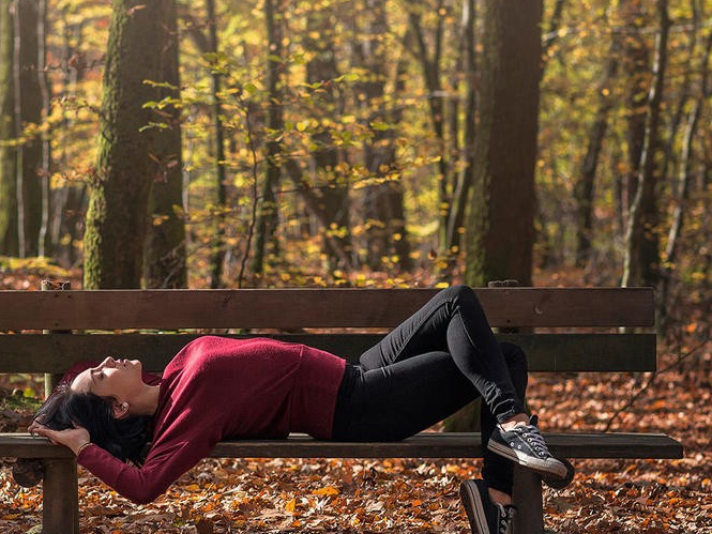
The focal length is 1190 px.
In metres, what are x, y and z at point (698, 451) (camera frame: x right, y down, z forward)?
(2.32, 1.25, 8.25)

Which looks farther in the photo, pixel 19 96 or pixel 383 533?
pixel 19 96

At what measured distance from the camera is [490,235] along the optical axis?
817 cm

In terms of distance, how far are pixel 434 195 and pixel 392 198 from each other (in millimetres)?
1984

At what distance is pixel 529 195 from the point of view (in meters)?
8.28

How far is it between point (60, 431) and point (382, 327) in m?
1.72

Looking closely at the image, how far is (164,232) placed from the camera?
1037 cm

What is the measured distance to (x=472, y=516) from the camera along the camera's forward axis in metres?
4.79

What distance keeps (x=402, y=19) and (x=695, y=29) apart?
5.22 meters

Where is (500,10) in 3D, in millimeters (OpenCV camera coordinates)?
(981, -1751, 8256)

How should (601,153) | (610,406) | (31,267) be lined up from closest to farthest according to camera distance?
(610,406) → (31,267) → (601,153)

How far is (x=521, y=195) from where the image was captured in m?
8.23

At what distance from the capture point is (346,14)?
1627cm

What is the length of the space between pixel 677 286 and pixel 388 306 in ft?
35.2

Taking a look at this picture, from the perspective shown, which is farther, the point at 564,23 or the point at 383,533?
the point at 564,23

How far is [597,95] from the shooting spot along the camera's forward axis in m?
17.1

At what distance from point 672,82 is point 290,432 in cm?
1334

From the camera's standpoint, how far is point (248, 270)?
10.4m

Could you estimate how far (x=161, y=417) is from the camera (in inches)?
184

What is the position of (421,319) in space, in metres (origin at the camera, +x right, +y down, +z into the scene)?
(0.27, 0.22, 4.99)

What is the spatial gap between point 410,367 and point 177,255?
525 centimetres

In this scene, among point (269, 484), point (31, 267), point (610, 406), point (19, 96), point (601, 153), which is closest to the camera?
point (269, 484)

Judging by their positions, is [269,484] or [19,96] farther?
[19,96]
